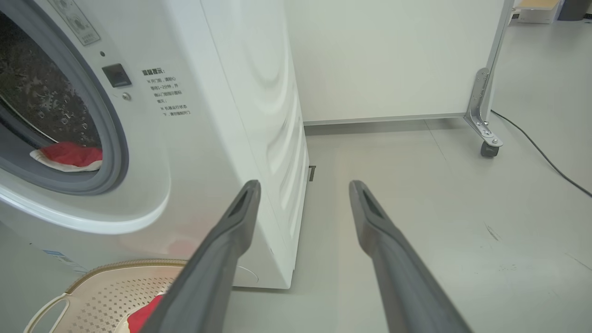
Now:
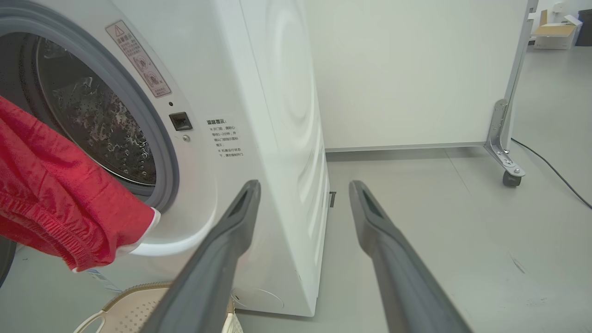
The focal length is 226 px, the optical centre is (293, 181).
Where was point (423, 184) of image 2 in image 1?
[403, 156]
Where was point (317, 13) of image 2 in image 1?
out of view
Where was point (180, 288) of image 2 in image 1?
on the gripper
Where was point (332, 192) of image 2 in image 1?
[311, 166]
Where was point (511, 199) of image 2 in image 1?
[488, 170]
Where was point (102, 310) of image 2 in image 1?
[66, 292]
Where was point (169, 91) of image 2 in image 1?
[98, 38]
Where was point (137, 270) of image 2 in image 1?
[101, 250]
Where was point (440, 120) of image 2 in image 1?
[421, 90]
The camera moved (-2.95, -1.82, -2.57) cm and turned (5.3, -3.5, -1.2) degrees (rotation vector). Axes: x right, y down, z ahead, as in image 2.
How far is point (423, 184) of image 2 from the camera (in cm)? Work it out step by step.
Match in image 1: (403, 156)
Lens distortion: small
Corrected for the turn = (403, 156) rotated by (-5.3, 3.5, 1.2) degrees = (420, 179)
Shift in y = 179 - 184 = -5 px, too small to triangulate
Depth ≈ 83.4 cm
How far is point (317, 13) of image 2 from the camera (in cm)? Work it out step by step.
Match in image 1: out of view, so can't triangulate
Depth ≈ 72.0 cm
